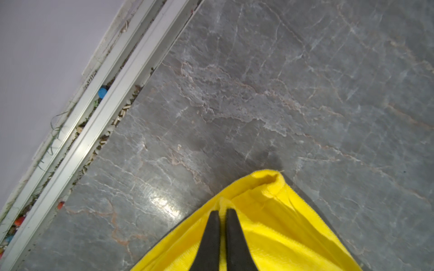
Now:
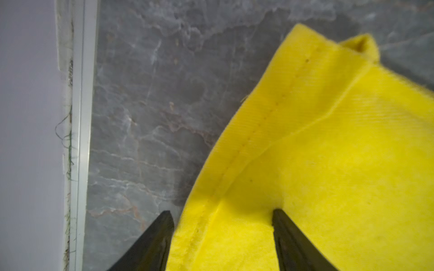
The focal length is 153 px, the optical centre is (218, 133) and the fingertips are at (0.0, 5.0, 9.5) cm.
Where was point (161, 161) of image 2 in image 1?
[154, 182]
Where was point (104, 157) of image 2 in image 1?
[106, 166]
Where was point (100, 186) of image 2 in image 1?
[90, 187]
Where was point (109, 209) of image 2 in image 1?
[88, 210]
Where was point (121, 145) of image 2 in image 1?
[127, 160]
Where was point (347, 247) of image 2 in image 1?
out of view
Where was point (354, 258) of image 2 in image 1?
out of view
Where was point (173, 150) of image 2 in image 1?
[168, 177]
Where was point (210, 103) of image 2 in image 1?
[205, 154]
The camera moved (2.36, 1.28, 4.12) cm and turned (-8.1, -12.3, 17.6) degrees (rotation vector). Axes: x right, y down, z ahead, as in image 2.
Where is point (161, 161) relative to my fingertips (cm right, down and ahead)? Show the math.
In image 1: (154, 182)
Lens distortion: small
With the camera's turn undone = (154, 182) rotated by (8.1, 12.3, -17.6) degrees = (204, 168)
Parallax in x = 204 − 161 = 43 px
Pixels from centre = 204 − 218 = -14 px
Depth = (focal length × move right − pixels from centre × move ahead) / parallax = (153 × 2.36 − (-14) × 4.12) / 43 = (361.08 − (-57.68)) / 43 = 418.76 / 43 = 9.7 cm
Right of the camera = (x − centre x) × depth / focal length = (161 − 218) × 9.7 / 153 = -3.6 cm
Down from the camera = (y − centre y) × depth / focal length = (161 − 133) × 9.7 / 153 = 1.8 cm
From the fingertips = (right, down, depth) − fingertips = (-3.6, 1.8, 9.7) − (0.0, 5.0, 9.5) = (-3.6, -3.2, 0.2) cm
Between the fingers? no
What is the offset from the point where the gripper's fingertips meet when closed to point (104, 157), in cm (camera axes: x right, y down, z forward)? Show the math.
In image 1: (106, 166)
Lens distortion: small
With the camera's turn undone = (106, 166) rotated by (8.1, 12.3, -17.6) degrees = (162, 165)
Parallax in x = 162 − 104 = 58 px
Pixels from centre = 162 − 218 = -56 px
Depth = (focal length × move right − pixels from centre × move ahead) / parallax = (153 × 2.36 − (-56) × 4.12) / 58 = (361.08 − (-230.72)) / 58 = 591.8 / 58 = 10.2 cm
Right of the camera = (x − centre x) × depth / focal length = (104 − 218) × 10.2 / 153 = -7.6 cm
Down from the camera = (y − centre y) × depth / focal length = (157 − 133) × 10.2 / 153 = 1.6 cm
From the fingertips = (right, down, depth) − fingertips = (-7.6, 1.6, 10.2) − (0.0, 5.0, 9.5) = (-7.6, -3.4, 0.7) cm
Between the fingers? no
